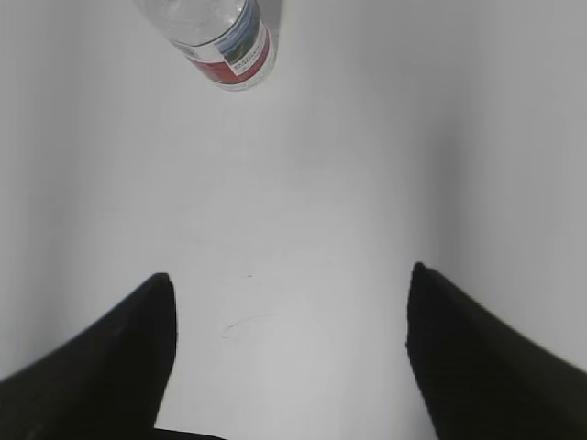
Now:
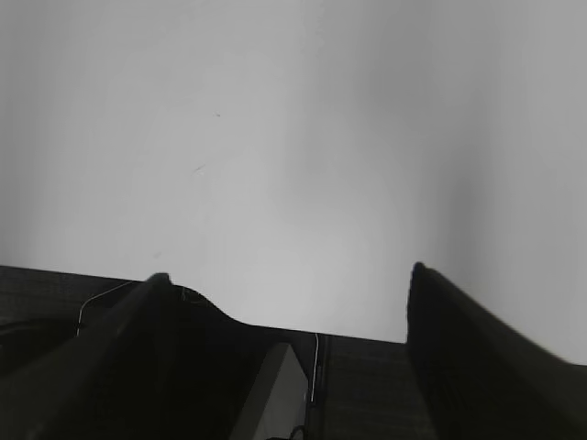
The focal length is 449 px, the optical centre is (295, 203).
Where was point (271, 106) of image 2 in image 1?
[293, 265]
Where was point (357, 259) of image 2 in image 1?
[376, 410]
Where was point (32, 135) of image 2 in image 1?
[71, 291]
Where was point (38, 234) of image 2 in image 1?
hidden
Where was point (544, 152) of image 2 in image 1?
[546, 312]
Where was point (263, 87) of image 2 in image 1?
[285, 248]
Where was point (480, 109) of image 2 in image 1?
[486, 271]
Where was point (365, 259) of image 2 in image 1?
[384, 410]
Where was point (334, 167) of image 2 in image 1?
[352, 322]
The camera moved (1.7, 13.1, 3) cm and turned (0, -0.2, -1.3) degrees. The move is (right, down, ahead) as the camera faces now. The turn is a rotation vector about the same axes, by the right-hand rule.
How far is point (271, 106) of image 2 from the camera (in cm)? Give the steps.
In image 1: (293, 265)
Lens distortion: small
Without the rotation = (293, 265) rotated by (0, 0.2, 1.3) degrees = (293, 265)
Parallax in y = 265 - 106 = 159 px
Pixels from centre = 265 - 203 = 62 px
Depth = (focal length × move down - pixels from centre × move ahead) / parallax = (449 × 13.1 - 62 × 3) / 159 = (5881.9 - 186) / 159 = 5695.9 / 159 = 35.8 cm
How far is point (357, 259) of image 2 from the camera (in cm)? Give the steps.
In image 1: (376, 410)
Lens distortion: small
Without the rotation = (376, 410) rotated by (0, 0.2, 1.3) degrees = (373, 412)
Parallax in y = 412 - 259 = 153 px
Pixels from centre = 412 - 203 = 209 px
Depth = (focal length × move down - pixels from centre × move ahead) / parallax = (449 × 13.1 - 209 × 3) / 153 = (5881.9 - 627) / 153 = 5254.9 / 153 = 34.3 cm
